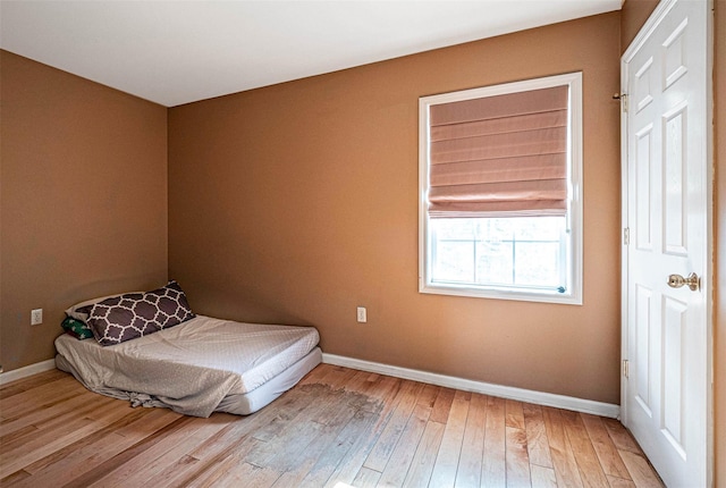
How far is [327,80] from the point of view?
2.83 metres

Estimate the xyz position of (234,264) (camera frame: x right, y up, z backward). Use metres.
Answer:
(-1.29, -0.21, -3.31)

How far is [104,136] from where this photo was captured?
307 centimetres

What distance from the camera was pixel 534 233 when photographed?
228 centimetres

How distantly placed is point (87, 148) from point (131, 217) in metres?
0.70

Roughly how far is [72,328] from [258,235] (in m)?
1.64

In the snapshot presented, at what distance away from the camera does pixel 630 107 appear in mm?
1862

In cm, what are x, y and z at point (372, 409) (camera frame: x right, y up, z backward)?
(6, -108, -217)

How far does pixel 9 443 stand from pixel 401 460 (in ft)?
6.92

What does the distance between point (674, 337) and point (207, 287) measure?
11.8 feet

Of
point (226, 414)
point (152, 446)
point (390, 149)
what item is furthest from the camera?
point (390, 149)

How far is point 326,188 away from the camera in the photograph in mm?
2869

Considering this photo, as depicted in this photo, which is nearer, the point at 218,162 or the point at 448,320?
the point at 448,320

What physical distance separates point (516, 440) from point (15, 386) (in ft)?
11.4

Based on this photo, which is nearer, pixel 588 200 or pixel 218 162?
pixel 588 200

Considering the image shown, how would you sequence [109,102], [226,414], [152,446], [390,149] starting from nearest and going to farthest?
1. [152,446]
2. [226,414]
3. [390,149]
4. [109,102]

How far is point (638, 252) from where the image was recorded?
177cm

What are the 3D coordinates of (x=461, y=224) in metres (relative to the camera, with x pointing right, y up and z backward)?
(0.73, 0.15, -2.47)

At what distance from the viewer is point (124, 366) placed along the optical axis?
238 cm

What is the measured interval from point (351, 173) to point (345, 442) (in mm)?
1925

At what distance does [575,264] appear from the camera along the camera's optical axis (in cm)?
212

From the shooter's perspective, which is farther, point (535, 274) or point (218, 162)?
point (218, 162)

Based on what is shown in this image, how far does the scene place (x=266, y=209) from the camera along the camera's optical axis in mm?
3141
